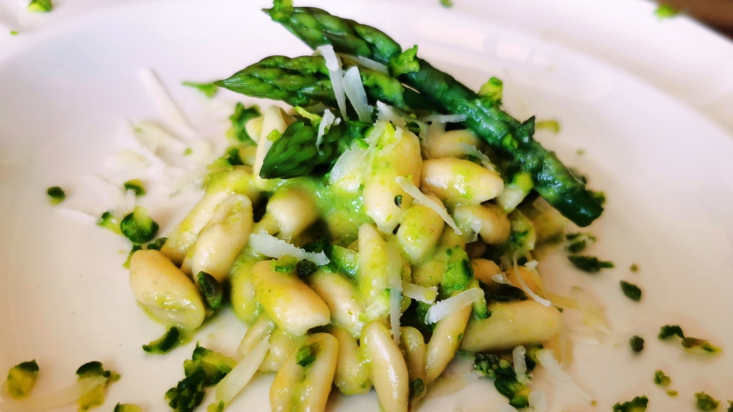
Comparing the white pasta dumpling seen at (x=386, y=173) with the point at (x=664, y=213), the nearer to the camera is the white pasta dumpling seen at (x=386, y=173).
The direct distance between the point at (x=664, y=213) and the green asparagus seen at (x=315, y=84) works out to 4in.
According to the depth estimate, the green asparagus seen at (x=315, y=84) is 7in from the camera.
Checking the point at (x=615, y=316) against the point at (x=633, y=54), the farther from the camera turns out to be the point at (x=633, y=54).
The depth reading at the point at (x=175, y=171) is 7in.
